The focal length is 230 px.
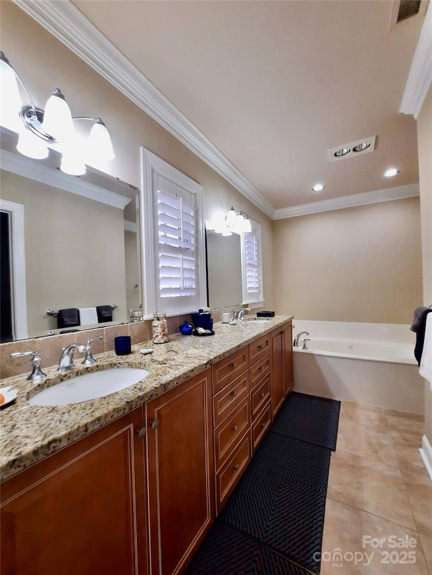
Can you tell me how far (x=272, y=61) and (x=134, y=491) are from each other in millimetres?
2150

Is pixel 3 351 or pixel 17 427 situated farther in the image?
pixel 3 351

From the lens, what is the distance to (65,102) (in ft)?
3.34

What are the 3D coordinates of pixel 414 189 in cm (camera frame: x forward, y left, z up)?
(303, -263, 130)

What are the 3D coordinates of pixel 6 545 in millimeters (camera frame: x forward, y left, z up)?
(438, 402, -495)

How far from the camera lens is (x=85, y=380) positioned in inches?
39.0

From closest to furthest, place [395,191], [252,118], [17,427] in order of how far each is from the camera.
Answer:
[17,427] → [252,118] → [395,191]

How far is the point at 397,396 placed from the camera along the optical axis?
2303 millimetres

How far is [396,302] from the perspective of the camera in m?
3.17

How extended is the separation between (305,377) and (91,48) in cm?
328

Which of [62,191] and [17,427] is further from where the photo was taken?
[62,191]

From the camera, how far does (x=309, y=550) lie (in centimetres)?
110

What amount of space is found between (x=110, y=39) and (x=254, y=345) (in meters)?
1.98

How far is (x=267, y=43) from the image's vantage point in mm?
1245

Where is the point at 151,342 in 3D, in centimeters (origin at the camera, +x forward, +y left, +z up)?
(148, 42, -36)

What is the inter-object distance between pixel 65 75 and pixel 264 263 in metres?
2.96

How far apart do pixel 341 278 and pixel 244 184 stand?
2065 mm

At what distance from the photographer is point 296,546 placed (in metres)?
1.12

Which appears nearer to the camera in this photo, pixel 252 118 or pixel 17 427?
pixel 17 427

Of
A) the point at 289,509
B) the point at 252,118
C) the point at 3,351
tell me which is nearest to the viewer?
the point at 3,351

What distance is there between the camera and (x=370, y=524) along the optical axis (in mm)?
1217

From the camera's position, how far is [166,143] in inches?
67.7

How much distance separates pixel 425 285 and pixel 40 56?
8.52 feet
